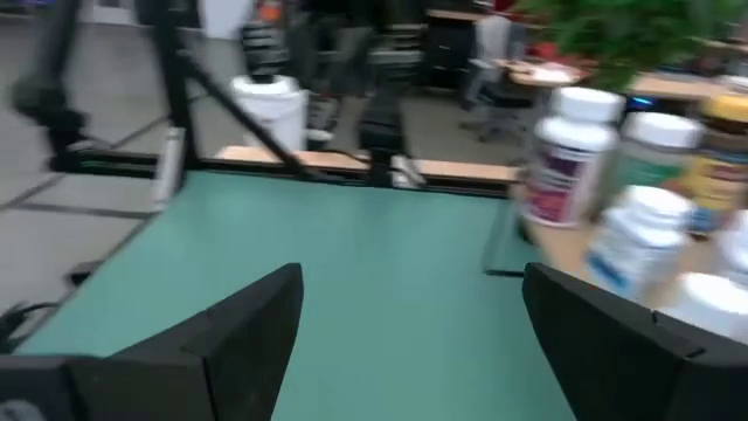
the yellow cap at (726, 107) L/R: Right.
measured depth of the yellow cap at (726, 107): 13 in.
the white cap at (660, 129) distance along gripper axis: 10 in.
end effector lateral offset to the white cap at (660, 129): Right 10 in.
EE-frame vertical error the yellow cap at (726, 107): Up 1 in.
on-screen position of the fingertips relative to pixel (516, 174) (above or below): Below.
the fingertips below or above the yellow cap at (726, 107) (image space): Below.
